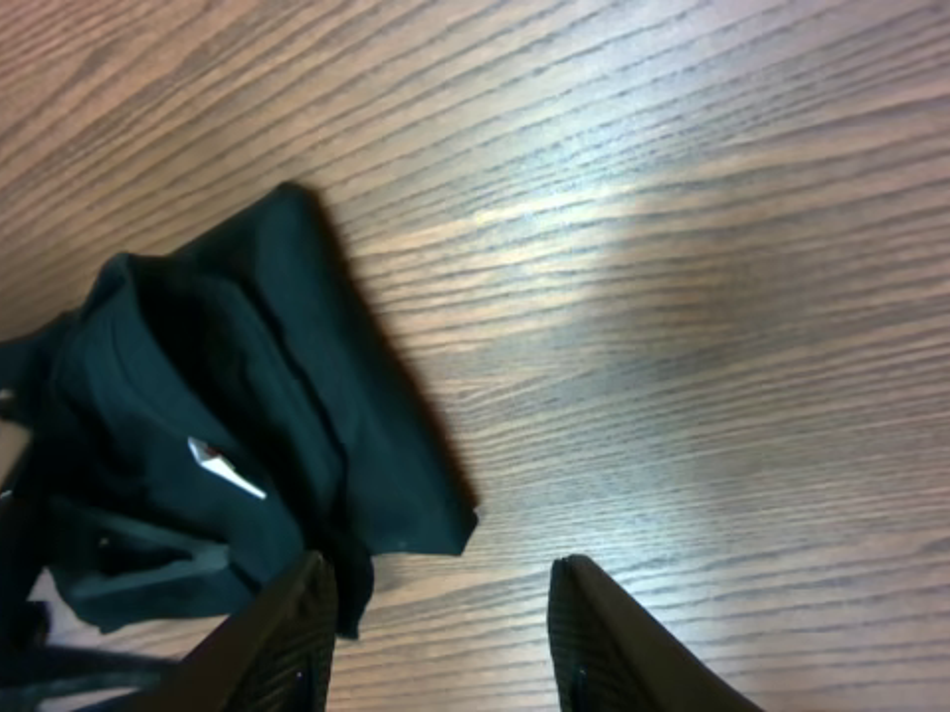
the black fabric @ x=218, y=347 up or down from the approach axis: down
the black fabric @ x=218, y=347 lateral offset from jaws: 3.7 inches to the left
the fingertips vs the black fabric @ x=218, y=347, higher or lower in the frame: lower
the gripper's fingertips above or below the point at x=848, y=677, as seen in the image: above
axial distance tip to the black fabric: 6.9 inches
